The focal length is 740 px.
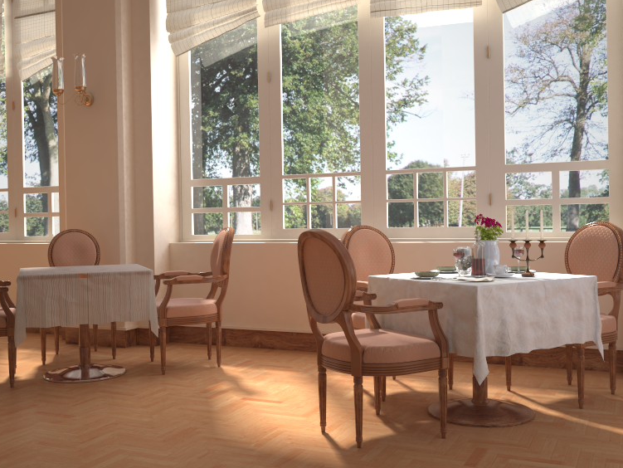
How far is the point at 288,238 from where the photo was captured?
563 centimetres

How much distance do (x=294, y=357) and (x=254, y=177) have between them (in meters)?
1.46

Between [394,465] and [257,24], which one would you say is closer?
[394,465]

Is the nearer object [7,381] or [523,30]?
[7,381]

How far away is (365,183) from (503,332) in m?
2.36

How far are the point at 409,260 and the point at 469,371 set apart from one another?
2.83 feet

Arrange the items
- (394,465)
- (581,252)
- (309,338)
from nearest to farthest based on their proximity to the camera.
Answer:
(394,465) → (581,252) → (309,338)

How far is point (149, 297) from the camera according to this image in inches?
176

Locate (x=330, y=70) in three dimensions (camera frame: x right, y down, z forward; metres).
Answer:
(0.14, -1.21, 5.47)

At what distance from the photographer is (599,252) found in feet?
13.5

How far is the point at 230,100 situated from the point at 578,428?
11.9ft

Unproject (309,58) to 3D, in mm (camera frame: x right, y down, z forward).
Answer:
(-20, -1324, 5535)

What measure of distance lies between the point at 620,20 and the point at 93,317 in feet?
12.2

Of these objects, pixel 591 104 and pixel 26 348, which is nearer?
pixel 591 104

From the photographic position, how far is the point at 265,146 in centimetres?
570

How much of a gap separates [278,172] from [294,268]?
2.53 ft

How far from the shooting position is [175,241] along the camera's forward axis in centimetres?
599

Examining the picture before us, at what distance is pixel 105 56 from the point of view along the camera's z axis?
18.7ft

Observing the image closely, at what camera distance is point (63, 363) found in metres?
5.08

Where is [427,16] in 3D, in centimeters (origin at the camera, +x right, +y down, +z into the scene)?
(81, -153, 516)

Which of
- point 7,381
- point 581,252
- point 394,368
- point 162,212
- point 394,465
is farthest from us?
point 162,212

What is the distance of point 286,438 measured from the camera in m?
3.28

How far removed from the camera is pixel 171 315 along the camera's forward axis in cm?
468
